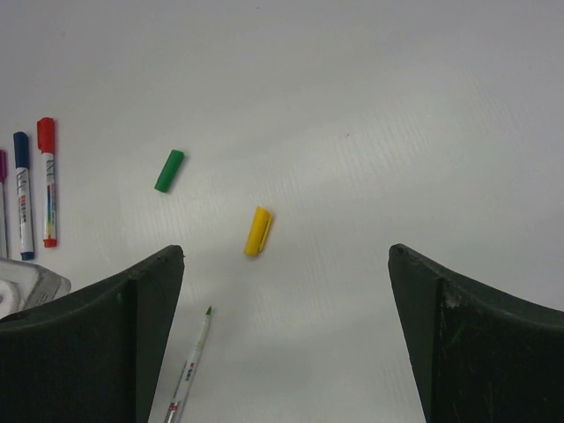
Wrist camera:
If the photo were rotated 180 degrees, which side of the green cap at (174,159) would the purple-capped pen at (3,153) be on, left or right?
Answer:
Right
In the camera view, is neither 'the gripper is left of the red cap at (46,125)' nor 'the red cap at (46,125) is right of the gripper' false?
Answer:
No
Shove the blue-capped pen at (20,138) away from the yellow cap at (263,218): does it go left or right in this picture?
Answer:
Left
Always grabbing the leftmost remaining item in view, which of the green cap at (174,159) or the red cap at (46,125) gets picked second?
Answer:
The green cap
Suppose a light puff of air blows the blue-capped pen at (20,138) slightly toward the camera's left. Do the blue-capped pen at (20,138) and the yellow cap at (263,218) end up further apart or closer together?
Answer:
Further apart
